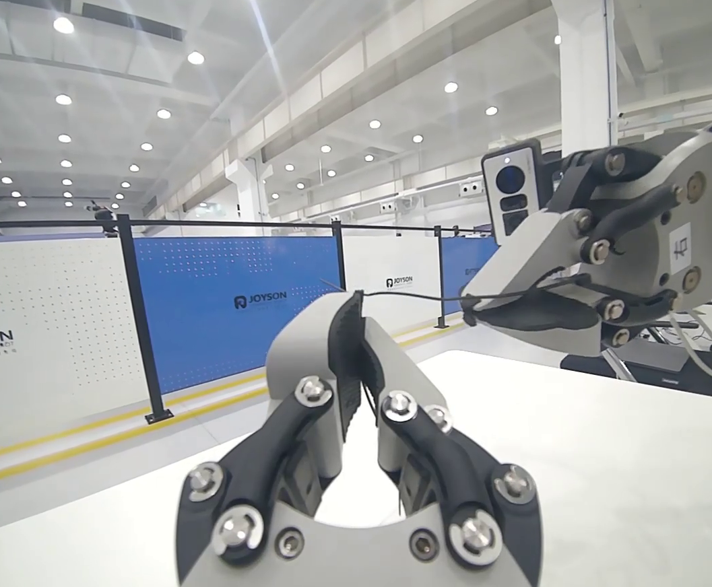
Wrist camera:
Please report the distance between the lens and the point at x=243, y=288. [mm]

2269 mm

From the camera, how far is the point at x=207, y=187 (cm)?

646.4 cm

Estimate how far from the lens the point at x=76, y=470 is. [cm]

139.6 cm

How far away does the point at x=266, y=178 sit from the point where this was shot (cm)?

638.1 cm

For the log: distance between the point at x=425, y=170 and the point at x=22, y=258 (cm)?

564.5 cm

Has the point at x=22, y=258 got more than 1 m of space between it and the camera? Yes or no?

Yes

